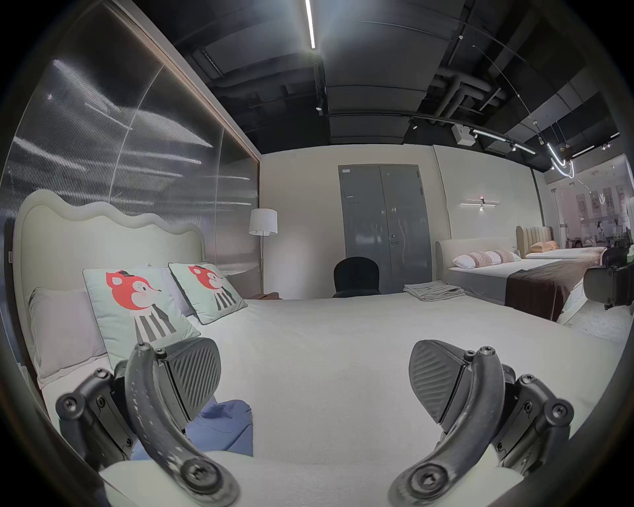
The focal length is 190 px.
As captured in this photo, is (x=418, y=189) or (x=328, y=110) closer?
(x=328, y=110)

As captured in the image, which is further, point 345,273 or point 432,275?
point 432,275

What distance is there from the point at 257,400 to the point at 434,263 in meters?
3.21

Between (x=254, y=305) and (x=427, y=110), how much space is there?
4303mm

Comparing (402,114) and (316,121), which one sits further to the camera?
(316,121)

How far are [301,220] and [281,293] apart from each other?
3.916 ft

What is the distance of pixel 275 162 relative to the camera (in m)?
3.01

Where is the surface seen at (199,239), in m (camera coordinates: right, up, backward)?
(-1.023, 0.121, -1.428)

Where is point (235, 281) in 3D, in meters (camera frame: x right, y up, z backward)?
(-0.990, -0.343, -2.124)

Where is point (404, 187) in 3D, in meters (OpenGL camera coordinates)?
(1.450, 1.091, -2.812)

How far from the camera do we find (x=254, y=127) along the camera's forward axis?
3.10 m

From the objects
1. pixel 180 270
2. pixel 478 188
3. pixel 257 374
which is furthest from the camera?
pixel 478 188

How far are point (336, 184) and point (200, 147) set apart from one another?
6.800ft

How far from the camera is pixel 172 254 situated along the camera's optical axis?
1.07m

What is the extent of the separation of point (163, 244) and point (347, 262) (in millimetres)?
1737

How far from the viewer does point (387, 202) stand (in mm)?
2834

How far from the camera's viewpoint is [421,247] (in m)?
2.77

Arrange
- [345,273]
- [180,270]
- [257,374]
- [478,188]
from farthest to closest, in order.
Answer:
[478,188] → [345,273] → [180,270] → [257,374]

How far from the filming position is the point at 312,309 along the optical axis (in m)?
1.06

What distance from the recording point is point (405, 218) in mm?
2802

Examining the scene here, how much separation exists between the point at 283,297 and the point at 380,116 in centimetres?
311.0

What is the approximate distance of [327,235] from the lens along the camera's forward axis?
2.88 m

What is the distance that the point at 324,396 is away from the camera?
0.32 meters
